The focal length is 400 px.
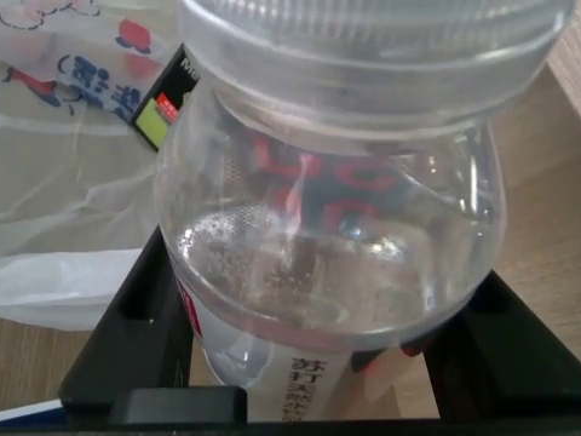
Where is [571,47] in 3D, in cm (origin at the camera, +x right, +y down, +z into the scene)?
(12.3, -7.5, 18.2)

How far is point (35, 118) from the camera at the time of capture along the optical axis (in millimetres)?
257

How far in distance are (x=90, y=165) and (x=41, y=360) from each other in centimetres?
13.1

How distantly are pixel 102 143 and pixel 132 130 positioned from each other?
0.029 meters

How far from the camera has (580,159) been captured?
0.608 ft

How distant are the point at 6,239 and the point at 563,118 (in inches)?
11.57

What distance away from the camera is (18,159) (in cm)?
23.8

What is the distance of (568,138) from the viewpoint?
0.622 feet

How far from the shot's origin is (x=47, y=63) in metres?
0.270

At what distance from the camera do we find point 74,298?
0.160 metres

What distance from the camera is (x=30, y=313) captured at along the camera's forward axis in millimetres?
163

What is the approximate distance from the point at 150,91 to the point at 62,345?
18.0cm

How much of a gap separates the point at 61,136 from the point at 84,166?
27 mm

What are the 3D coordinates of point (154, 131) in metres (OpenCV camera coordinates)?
(-0.105, -0.067, 0.297)

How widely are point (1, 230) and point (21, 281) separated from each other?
8.4cm

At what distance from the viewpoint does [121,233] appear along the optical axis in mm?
254

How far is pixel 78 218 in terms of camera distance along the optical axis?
0.239 metres

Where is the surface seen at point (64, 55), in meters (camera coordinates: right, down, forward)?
(-0.164, -0.119, 0.275)
